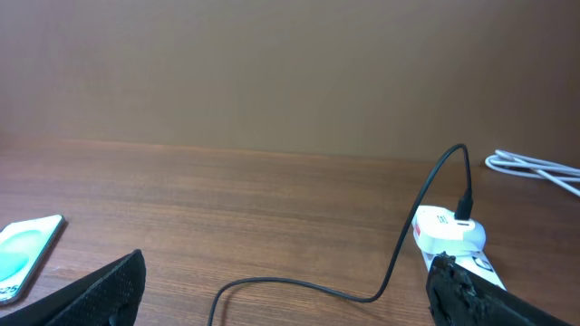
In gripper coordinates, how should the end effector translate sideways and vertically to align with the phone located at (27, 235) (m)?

left by 0.335, down by 0.171

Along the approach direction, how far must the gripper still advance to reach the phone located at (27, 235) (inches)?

8.9

